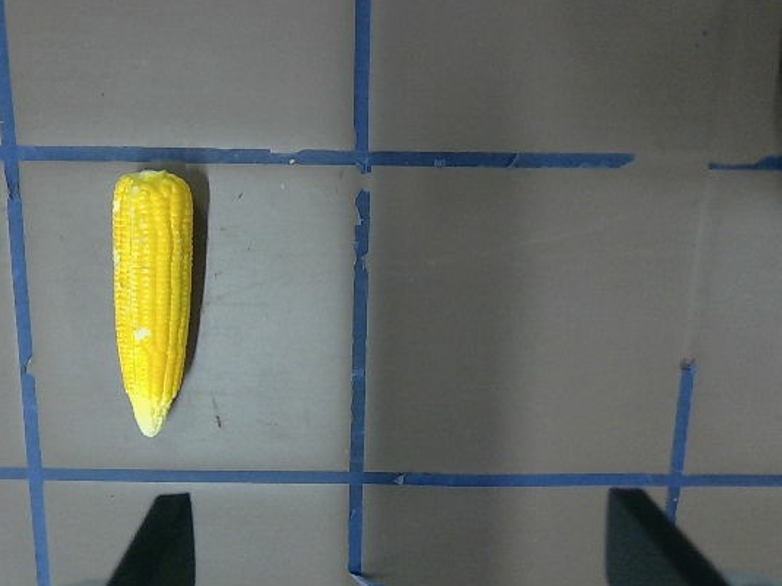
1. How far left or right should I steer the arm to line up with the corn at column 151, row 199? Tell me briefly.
133 mm left, roughly.
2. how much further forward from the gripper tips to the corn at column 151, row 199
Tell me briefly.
269 mm in the pointing direction.
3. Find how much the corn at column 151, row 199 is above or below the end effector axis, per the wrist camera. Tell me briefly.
It's 68 mm up.
